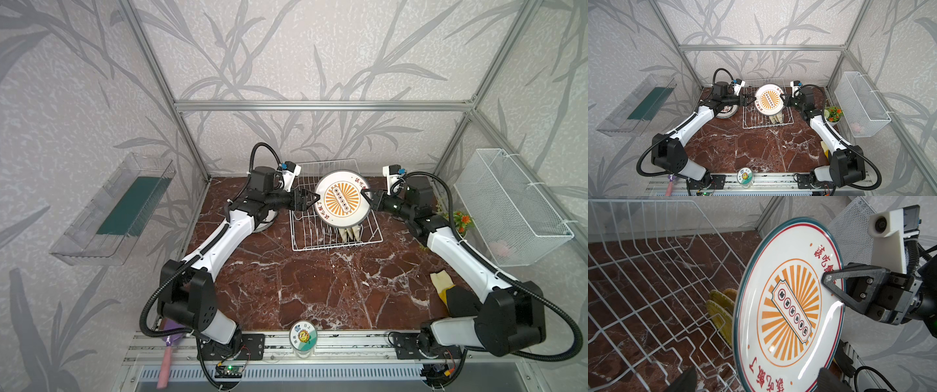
**The held plate at pixel x=788, y=310, left of the hand or right of it?**
Right.

**What's the along-axis gap between the gripper tips and the held plate at pixel x=788, y=310? A rough figure will do. Say it as you would aloud.**
Eight centimetres.

